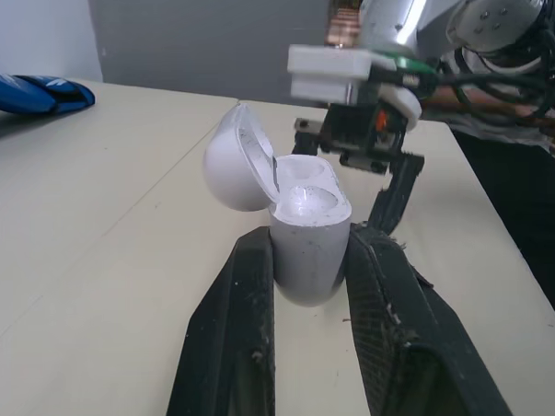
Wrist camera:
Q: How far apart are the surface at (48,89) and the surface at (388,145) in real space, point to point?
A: 20.8 in.
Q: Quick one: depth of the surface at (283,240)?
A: 3.3 in.
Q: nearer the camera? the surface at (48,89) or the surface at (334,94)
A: The surface at (334,94).
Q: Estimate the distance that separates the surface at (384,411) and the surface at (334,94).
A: 6.5 in.
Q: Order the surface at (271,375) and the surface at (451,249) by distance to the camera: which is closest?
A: The surface at (271,375).
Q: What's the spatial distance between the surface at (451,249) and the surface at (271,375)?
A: 11.3 in.
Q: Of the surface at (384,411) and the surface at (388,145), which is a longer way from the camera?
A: The surface at (388,145).
